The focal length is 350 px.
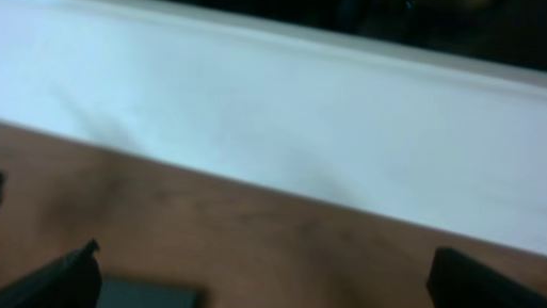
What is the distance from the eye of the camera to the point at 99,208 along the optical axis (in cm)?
72.8

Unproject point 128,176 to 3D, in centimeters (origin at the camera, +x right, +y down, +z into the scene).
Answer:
(-34.2, 5.3, 80.3)

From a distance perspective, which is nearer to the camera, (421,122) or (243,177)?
(421,122)

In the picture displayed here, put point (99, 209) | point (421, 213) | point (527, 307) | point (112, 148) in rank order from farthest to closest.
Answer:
point (112, 148) > point (421, 213) > point (99, 209) > point (527, 307)

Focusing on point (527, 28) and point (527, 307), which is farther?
point (527, 28)

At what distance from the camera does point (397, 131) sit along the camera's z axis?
0.659 meters

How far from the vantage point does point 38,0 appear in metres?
0.631

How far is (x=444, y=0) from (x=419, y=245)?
0.492 meters

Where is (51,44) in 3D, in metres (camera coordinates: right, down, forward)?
(-0.458, -0.227, 0.689)

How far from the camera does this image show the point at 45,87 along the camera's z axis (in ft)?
2.544

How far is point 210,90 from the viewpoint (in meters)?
0.682

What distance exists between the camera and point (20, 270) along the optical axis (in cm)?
60.8

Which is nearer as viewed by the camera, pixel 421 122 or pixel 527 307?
pixel 527 307

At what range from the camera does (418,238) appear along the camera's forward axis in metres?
0.777

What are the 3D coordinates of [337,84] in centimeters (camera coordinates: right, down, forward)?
(11.4, -12.4, 62.1)

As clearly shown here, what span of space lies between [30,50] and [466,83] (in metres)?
0.855

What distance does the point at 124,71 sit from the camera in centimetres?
69.6

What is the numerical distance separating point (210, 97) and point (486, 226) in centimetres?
65.6

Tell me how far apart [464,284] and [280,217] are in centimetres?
70.0

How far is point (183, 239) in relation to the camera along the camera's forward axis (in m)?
0.700

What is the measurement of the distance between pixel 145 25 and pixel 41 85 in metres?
0.351

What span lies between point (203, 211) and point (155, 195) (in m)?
0.118

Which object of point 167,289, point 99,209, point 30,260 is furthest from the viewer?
point 99,209
